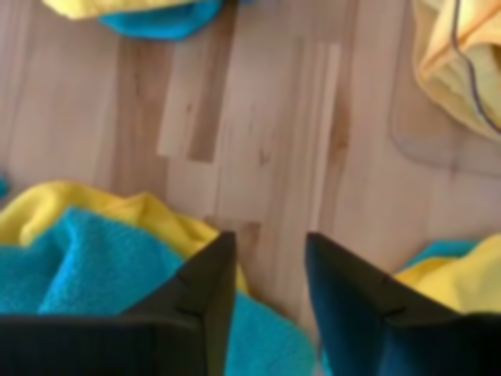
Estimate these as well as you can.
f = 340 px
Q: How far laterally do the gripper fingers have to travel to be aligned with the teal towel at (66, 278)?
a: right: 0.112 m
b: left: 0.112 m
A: b
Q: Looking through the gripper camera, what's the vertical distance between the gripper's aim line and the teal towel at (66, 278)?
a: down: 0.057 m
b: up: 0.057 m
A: a
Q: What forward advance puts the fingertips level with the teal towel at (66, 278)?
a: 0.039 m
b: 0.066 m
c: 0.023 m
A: b
